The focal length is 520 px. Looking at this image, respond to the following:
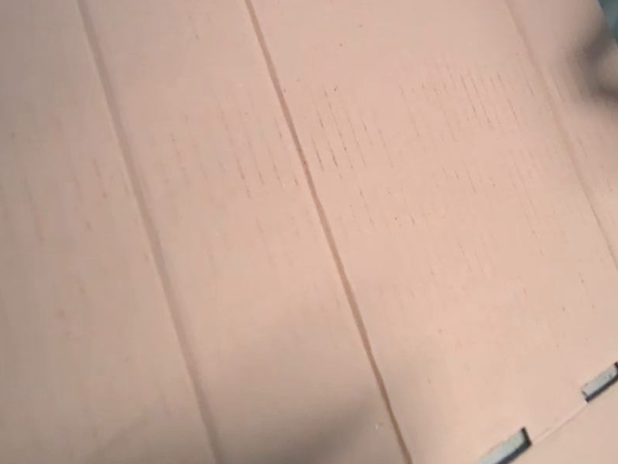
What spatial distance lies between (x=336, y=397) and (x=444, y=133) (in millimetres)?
80

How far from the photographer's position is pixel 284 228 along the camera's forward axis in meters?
0.130

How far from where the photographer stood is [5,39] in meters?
0.120

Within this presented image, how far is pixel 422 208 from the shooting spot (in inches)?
5.76

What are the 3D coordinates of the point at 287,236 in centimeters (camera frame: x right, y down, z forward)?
(-0.4, 0.1, 13.0)

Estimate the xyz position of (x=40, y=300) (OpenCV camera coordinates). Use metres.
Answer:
(-0.050, 0.012, 0.109)

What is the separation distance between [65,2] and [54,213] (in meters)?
0.047

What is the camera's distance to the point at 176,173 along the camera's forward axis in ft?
0.409

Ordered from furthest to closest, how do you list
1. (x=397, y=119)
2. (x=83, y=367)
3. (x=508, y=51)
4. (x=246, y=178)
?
(x=508, y=51) > (x=397, y=119) > (x=246, y=178) > (x=83, y=367)

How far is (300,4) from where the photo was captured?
0.149 metres

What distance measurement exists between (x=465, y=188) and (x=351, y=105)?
0.137 feet

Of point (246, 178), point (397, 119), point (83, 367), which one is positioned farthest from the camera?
point (397, 119)

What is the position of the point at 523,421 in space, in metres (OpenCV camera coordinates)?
(0.060, 0.049, 0.140)

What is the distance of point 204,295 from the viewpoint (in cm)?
12.0

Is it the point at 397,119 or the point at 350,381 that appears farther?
the point at 397,119

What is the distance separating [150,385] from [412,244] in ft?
0.234

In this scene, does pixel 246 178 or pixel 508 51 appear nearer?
pixel 246 178

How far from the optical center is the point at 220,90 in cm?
13.4

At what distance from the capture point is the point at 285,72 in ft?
0.465

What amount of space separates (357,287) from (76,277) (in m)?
0.062

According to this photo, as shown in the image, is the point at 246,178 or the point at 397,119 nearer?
the point at 246,178

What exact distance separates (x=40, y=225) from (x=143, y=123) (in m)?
0.029

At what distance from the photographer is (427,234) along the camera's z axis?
0.145 meters
